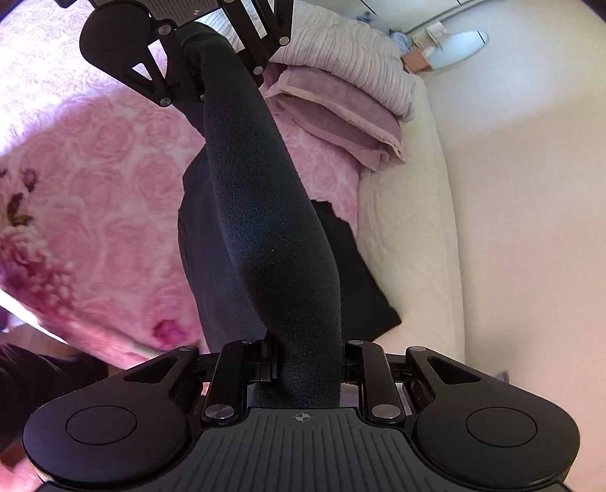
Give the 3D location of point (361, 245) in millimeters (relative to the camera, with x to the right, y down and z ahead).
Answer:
(181, -55, 801)

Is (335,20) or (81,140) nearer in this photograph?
(81,140)

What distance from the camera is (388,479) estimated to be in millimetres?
38

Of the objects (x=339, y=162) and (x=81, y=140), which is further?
(x=339, y=162)

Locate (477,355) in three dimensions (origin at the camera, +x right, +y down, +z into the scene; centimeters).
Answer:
(48.2, 24.7, 63.1)

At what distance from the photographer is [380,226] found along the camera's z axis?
0.793 meters

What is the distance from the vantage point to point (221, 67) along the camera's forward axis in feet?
0.344

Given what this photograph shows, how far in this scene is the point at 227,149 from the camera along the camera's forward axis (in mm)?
95

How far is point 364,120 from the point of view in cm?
72.1

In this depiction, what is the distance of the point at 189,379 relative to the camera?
7.6cm

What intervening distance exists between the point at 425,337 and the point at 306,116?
0.664 m

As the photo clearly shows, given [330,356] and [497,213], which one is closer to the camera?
[330,356]

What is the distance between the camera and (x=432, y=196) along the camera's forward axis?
750mm

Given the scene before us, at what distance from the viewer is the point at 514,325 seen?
578 mm

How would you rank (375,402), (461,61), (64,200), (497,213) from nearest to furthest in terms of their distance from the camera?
(375,402) < (64,200) < (497,213) < (461,61)

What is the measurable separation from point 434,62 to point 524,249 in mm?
1301

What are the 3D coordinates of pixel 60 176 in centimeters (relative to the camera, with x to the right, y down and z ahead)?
(-43.0, -15.8, 36.5)

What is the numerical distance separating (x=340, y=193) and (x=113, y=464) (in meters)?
0.813

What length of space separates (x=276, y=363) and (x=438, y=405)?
5.6 cm

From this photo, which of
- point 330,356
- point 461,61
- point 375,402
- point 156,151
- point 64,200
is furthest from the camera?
point 461,61

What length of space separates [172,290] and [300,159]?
1.541 feet

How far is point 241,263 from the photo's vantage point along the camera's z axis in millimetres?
92

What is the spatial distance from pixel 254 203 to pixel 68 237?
0.461m
